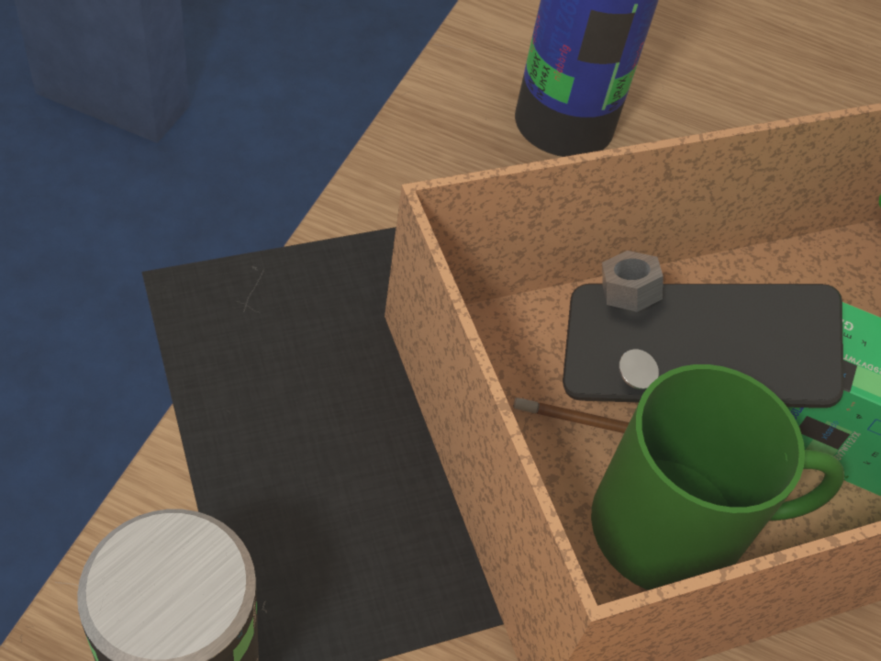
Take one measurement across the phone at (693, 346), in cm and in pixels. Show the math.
Real size ≈ 15.2 cm
Endpoints: (566, 346), (842, 346)
Apparent size = 842 − 566 = 276 px
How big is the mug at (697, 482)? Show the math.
Real size ≈ 12.9 cm
Endpoints: (611, 565), (782, 402)
Apparent size = √((782 − 611)² + (565 − 402)²) = 236 px
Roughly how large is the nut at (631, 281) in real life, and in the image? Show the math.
Real size ≈ 3.3 cm
Endpoints: (602, 281), (662, 281)
Apparent size = 662 − 602 = 60 px
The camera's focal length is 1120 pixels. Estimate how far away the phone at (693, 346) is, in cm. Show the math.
Distance = focal length × real size ÷ apparent size = 1120 × 15.2 ÷ 276 = 61.7 cm
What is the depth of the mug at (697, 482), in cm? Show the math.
Distance = focal length × real size ÷ apparent size = 1120 × 12.9 ÷ 236 = 61.2 cm
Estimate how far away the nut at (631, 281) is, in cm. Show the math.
Distance = focal length × real size ÷ apparent size = 1120 × 3.3 ÷ 60 = 61.6 cm
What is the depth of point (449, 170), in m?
0.792
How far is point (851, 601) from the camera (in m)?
0.608
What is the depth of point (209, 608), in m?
0.468
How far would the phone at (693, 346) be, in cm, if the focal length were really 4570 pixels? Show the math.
Distance = focal length × real size ÷ apparent size = 4570 × 15.2 ÷ 276 = 251.7 cm
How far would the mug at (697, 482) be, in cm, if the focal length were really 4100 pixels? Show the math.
Distance = focal length × real size ÷ apparent size = 4100 × 12.9 ÷ 236 = 224.1 cm
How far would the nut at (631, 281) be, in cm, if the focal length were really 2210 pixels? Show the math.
Distance = focal length × real size ÷ apparent size = 2210 × 3.3 ÷ 60 = 121.5 cm
